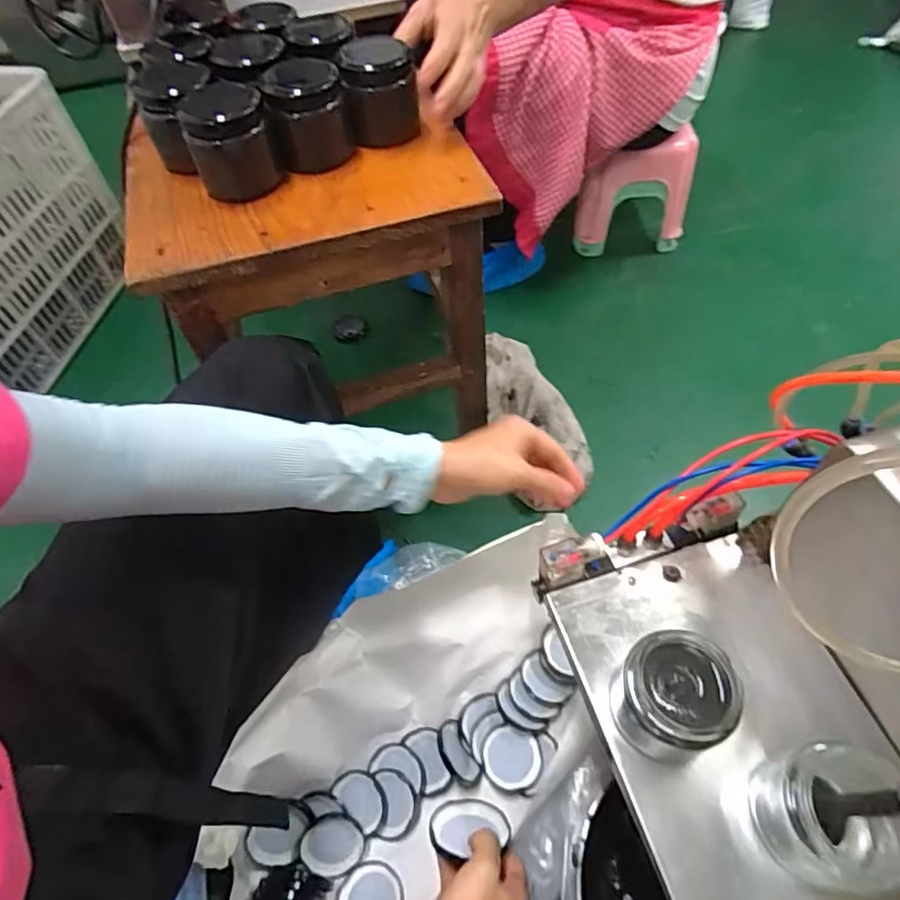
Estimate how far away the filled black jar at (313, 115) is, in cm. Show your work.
Opposite edges: (292, 57), (321, 173)
Actual size ≈ 10.3 cm
Apparent size = √((321 − 292)² + (173 − 57)²) = 120 px
Focal length ≈ 570 px
Depth = focal length × actual size ÷ apparent size = 570 × 10.3 ÷ 120 = 48.9 cm
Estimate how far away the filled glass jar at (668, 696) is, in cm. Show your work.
Opposite edges: (609, 696), (743, 696)
Actual size ≈ 8.4 cm
Apparent size = 743 − 609 = 134 px
Depth = focal length × actual size ÷ apparent size = 570 × 8.4 ÷ 134 = 35.7 cm
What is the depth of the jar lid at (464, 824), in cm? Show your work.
Opposite edges: (429, 829), (511, 829)
Actual size ≈ 6.8 cm
Apparent size = 511 − 429 = 82 px
Depth = focal length × actual size ÷ apparent size = 570 × 6.8 ÷ 82 = 47.3 cm
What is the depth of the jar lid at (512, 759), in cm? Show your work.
Opposite edges: (511, 726), (511, 794)
Actual size ≈ 7.5 cm
Apparent size = 794 − 726 = 68 px
Depth = focal length × actual size ÷ apparent size = 570 × 7.5 ÷ 68 = 62.9 cm
